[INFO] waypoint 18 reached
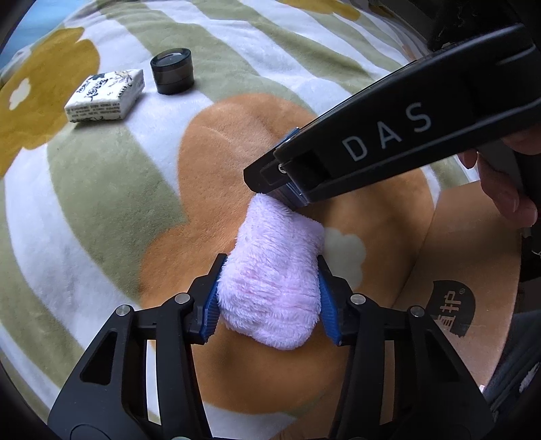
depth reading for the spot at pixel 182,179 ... 12 cm
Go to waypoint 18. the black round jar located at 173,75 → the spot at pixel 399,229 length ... 23 cm
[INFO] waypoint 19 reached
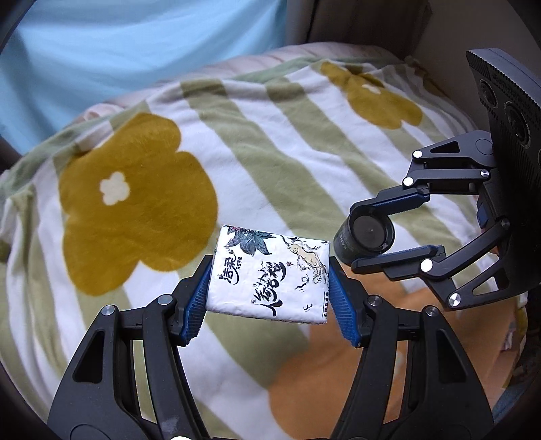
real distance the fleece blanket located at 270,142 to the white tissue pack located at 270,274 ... 24 cm
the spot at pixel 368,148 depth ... 33 cm
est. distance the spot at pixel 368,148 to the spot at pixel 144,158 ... 36 cm
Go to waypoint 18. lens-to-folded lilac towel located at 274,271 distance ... 9 cm
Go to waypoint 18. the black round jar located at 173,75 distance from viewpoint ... 13 cm
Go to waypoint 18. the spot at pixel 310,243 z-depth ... 11 cm
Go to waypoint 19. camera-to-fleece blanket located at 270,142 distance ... 30 cm
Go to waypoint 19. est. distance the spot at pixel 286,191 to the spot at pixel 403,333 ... 21 cm
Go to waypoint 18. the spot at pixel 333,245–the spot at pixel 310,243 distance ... 4 cm
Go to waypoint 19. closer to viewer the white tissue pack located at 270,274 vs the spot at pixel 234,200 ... the white tissue pack located at 270,274
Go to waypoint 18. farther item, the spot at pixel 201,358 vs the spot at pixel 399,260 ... the spot at pixel 399,260
